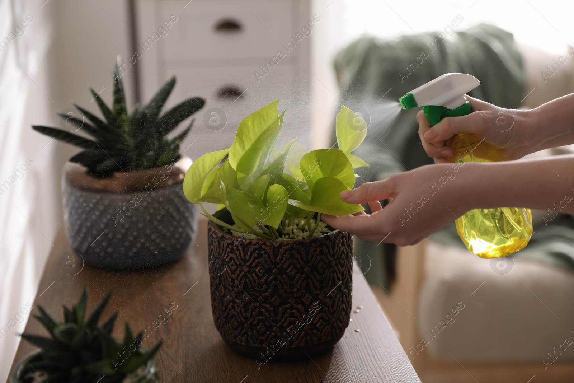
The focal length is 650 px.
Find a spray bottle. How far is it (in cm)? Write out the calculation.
Location: (473, 149)
Opposite edges: (437, 78), (507, 253)
Size in the image = sqrt((507 - 437)^2 + (253 - 78)^2) = 188 px
Physical size: about 23.1 cm
Distance from the camera = focal length * physical size / size in the image = 650 * 23.1 / 188 = 79.9 cm
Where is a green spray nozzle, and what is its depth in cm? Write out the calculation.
Location: (442, 96)
Opposite edges: (402, 108), (480, 84)
Size in the image = sqrt((480 - 402)^2 + (108 - 84)^2) = 82 px
Physical size: about 8.9 cm
Distance from the camera = focal length * physical size / size in the image = 650 * 8.9 / 82 = 70.5 cm
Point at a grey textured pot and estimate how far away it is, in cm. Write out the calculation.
Location: (128, 216)
Opposite edges: (64, 213), (194, 219)
Size in the image = sqrt((194 - 64)^2 + (219 - 213)^2) = 130 px
Physical size: about 15.7 cm
Distance from the camera = focal length * physical size / size in the image = 650 * 15.7 / 130 = 78.5 cm
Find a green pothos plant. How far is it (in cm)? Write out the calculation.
Location: (278, 179)
Opposite edges: (186, 195), (366, 163)
Size in the image = sqrt((366 - 186)^2 + (195 - 163)^2) = 183 px
Physical size: about 18.8 cm
Distance from the camera = focal length * physical size / size in the image = 650 * 18.8 / 183 = 66.8 cm
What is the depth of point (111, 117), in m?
0.79
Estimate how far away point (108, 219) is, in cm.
77.1
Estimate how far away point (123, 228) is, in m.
0.77
